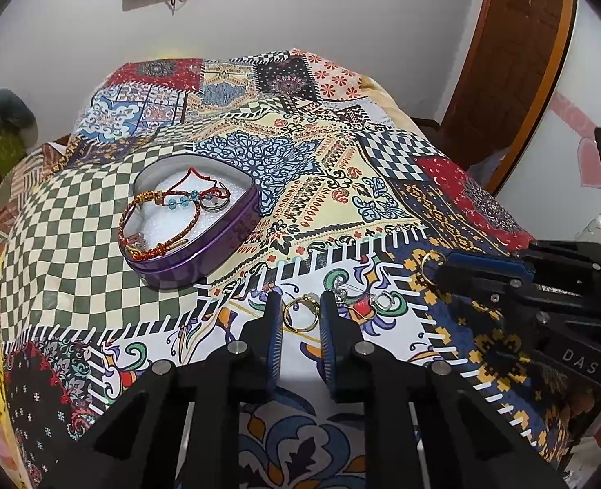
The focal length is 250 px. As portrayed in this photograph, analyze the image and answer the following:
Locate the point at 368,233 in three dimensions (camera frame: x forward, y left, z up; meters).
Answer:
(0.161, -0.045, 0.007)

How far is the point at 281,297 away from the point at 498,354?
12.8 cm

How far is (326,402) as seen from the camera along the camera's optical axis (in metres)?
0.091

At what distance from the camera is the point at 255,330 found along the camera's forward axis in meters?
0.092

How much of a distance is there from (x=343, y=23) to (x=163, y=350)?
5.318 feet

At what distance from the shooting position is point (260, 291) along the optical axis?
0.126 meters

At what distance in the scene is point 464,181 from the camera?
0.286 m

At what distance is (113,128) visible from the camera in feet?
1.001

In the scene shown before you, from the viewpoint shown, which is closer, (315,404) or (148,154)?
(315,404)

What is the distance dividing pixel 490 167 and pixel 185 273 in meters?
1.646

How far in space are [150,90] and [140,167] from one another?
0.337m

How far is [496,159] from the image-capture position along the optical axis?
3.771ft

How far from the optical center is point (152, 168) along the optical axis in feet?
0.565

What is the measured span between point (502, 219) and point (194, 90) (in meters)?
0.624

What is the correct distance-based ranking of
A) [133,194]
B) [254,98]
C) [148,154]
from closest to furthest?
[133,194] < [148,154] < [254,98]

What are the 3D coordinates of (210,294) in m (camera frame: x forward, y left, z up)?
(0.142, 0.054, -0.030)

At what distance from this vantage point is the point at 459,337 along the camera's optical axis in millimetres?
114

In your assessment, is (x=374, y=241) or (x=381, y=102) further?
(x=381, y=102)

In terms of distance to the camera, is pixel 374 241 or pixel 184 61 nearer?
pixel 374 241

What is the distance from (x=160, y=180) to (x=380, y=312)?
18.6 cm

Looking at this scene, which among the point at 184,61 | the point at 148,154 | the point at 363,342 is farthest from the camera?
the point at 184,61

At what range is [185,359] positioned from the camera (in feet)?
0.359

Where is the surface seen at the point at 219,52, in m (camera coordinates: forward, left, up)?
(0.966, 0.423, 0.987)
